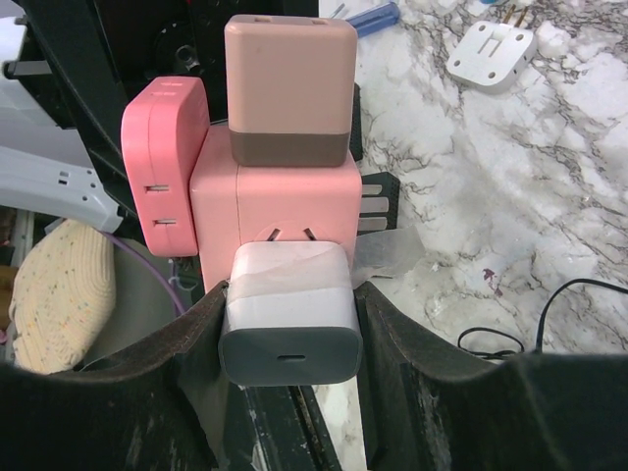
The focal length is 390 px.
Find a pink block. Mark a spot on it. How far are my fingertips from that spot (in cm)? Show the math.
Where the fingertips would meet: pixel (301, 288), depth ≈ 14.9 cm
Pink block: pixel (167, 118), depth ≈ 11.6 cm
Forward = object depth - fingertip depth = 11.6 - 14.9 = -3.3 cm
Right of the fingertips ≈ -4.0 cm
Down from the fingertips ≈ -5.6 cm
Distance = sqrt(forward^2 + right^2 + down^2) = sqrt((-3.3)^2 + (-4.0)^2 + (-5.6)^2) = 7.6 cm
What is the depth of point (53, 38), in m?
0.145
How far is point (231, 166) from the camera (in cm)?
13.2
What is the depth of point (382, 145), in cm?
41.3
